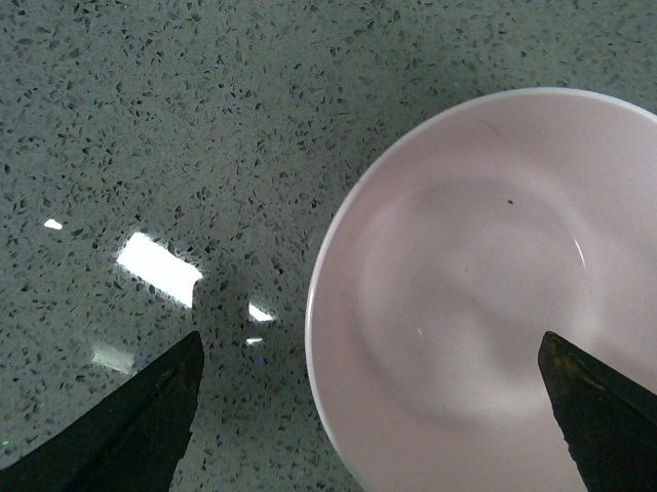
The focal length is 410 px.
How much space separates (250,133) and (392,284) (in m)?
0.067

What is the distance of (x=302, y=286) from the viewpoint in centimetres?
13.5

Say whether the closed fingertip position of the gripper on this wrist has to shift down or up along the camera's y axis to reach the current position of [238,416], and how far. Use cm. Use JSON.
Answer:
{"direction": "down", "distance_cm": 3.3}

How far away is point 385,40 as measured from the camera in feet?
0.437

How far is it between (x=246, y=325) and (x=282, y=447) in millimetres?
43

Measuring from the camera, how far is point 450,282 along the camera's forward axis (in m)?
0.137

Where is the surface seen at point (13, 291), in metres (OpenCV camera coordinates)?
(-0.100, 0.013, 0.129)

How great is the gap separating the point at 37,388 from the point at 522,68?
19.1 cm

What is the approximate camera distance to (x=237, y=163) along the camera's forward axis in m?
0.131

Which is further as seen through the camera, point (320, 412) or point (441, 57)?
point (441, 57)

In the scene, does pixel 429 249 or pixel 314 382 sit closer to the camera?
pixel 314 382

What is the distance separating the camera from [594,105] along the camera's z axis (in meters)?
0.089

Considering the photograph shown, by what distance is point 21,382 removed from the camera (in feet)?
0.426

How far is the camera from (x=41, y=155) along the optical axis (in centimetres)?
12.7

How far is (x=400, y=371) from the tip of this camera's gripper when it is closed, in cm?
4.3

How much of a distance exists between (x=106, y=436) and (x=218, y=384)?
0.070 m

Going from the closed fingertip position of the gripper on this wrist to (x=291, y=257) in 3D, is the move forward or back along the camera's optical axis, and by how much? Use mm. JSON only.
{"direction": "forward", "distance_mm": 33}

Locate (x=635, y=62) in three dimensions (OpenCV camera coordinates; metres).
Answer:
(0.105, -0.065, 0.139)

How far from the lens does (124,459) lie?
0.069 metres

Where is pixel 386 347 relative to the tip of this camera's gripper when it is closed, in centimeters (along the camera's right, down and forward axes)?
(1.1, 1.0, 3.6)

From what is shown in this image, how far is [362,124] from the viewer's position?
134 millimetres

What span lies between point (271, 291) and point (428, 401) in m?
0.064

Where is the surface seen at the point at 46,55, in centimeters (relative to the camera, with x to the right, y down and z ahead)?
(-8.9, -6.1, 12.7)

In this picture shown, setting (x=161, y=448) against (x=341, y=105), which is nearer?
(x=161, y=448)

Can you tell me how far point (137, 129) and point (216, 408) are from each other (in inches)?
3.70
